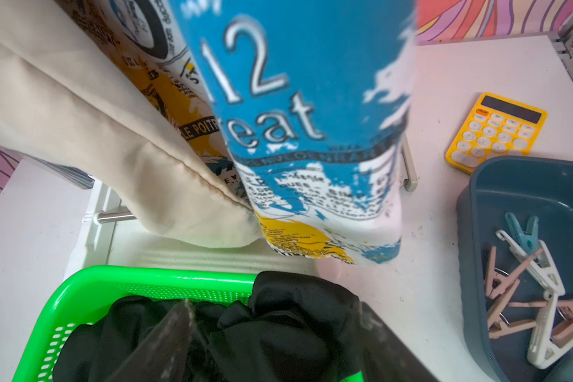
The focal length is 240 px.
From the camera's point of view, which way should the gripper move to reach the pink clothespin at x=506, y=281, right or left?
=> right
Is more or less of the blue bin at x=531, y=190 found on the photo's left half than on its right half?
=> less
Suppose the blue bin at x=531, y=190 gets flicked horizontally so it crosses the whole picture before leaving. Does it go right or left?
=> left
